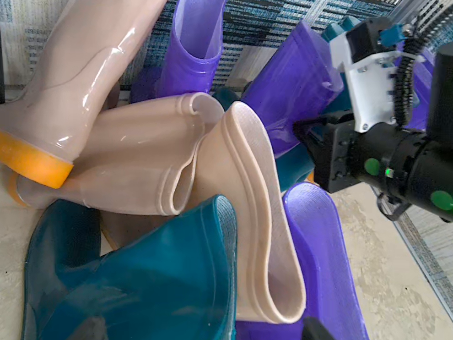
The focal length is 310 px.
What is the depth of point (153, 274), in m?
0.255
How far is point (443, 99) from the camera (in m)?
0.218
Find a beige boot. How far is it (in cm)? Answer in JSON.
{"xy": [132, 174], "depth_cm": 29.4}
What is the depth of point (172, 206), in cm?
25.8
